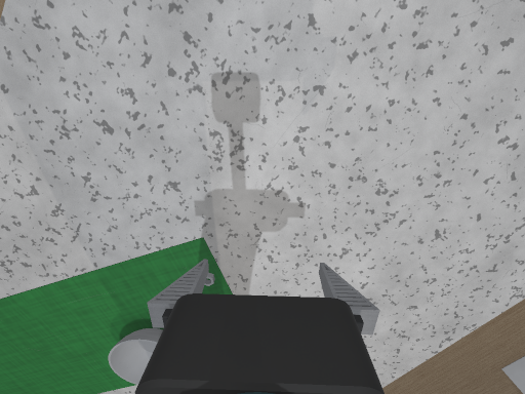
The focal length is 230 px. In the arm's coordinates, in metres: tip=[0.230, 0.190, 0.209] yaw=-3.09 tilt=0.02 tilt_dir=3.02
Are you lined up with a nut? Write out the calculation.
Nut: pixel (211, 279)
Spot straight below the gripper: (263, 199)
Offset right in the image ≈ -0.070 m
Offset up in the image ≈ -0.120 m
Image right, in the arm's axes = (cos(yaw), sin(yaw)) = (cos(-3.09), sin(-3.09)) = (-0.999, -0.052)
Image up, in the arm's axes = (-sin(yaw), cos(yaw)) = (0.052, -0.999)
Move = offset right × image right + offset up × image up = -0.070 × (-0.999, -0.052) + (-0.120) × (0.052, -0.999) = (0.064, 0.124) m
New position = tip + move = (0.230, 0.190) + (0.064, 0.124) = (0.294, 0.314) m
Length of the move = √(0.064² + 0.124²) = 0.140 m
Lined up (within 0.02 m)? 0.140 ≥ 0.02, so no
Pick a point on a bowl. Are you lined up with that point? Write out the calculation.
Bowl: pixel (133, 354)
Spot straight below the gripper: (263, 199)
Offset right in the image ≈ -0.207 m
Offset up in the image ≈ -0.273 m
Image right, in the arm's axes = (cos(yaw), sin(yaw)) = (cos(-3.09), sin(-3.09)) = (-0.999, -0.052)
Image up, in the arm's axes = (-sin(yaw), cos(yaw)) = (0.052, -0.999)
Move = offset right × image right + offset up × image up = -0.207 × (-0.999, -0.052) + (-0.273) × (0.052, -0.999) = (0.193, 0.283) m
New position = tip + move = (0.230, 0.190) + (0.193, 0.283) = (0.423, 0.473) m
Length of the move = √(0.193² + 0.283²) = 0.343 m
Lined up (within 0.02 m)? 0.343 ≥ 0.02, so no
